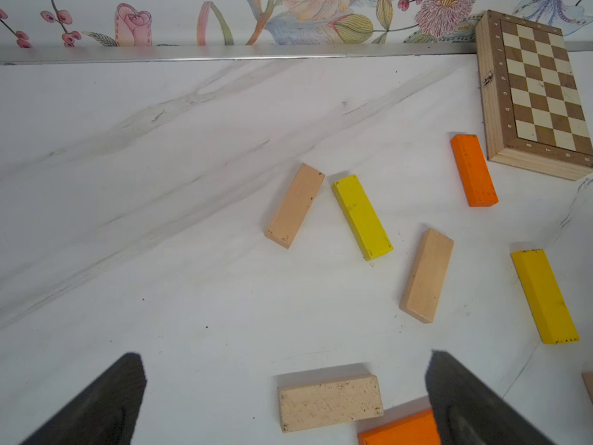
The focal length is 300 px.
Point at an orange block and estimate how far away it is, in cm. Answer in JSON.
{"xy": [469, 156], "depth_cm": 36.7}
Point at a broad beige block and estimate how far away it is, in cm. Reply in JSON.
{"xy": [342, 401], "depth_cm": 25.5}
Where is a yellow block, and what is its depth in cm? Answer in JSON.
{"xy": [552, 316], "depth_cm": 30.2}
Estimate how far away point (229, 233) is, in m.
0.31
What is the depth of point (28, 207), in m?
0.30
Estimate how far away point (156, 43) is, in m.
0.42
